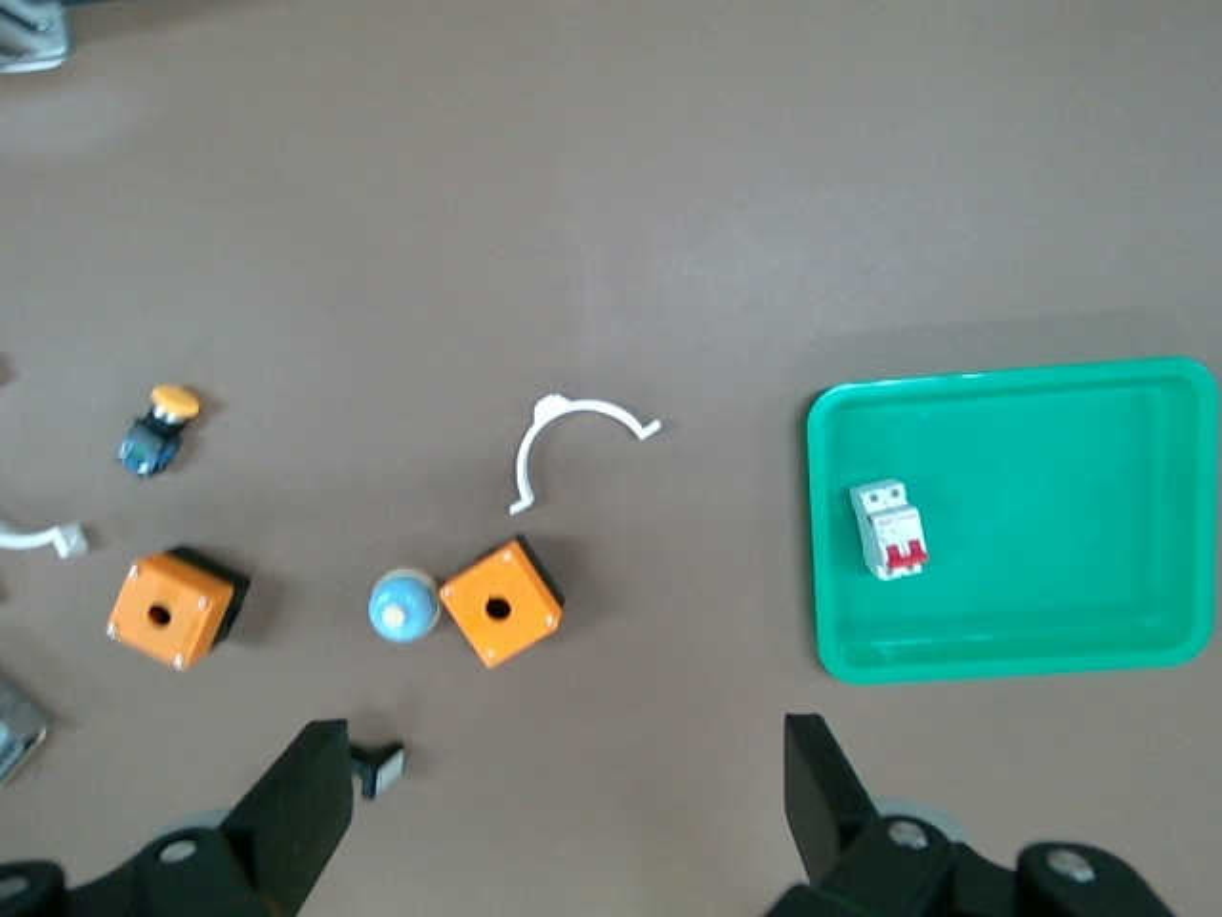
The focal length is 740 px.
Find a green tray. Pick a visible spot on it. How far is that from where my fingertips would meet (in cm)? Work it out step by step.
Where the fingertips would meet: at (566, 730), depth ≈ 16.4 cm
Green tray: at (1062, 482), depth ≈ 63.5 cm
Forward = object depth − fingertip depth = 63.5 − 16.4 = 47.1 cm
Right of the fingertips ≈ 39.8 cm
Down from the fingertips ≈ -4.2 cm
Total distance = √(forward² + right² + down²) = √(47.1² + 39.8² + (-4.2)²) = 61.8 cm
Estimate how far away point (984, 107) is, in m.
0.596
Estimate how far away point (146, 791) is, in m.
0.729
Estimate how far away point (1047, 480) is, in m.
0.635
